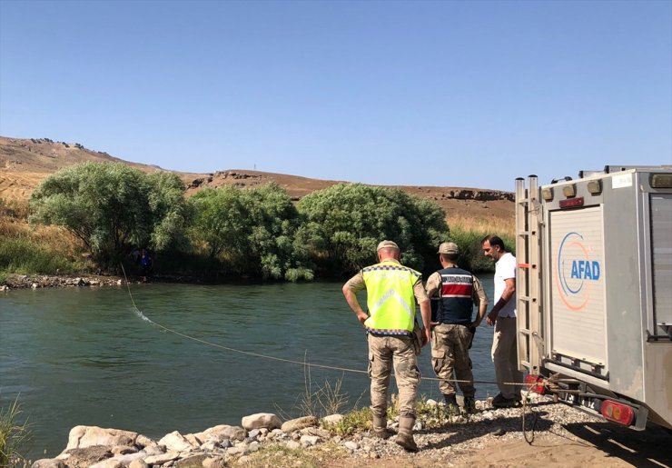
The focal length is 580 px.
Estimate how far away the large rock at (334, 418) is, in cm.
764.1
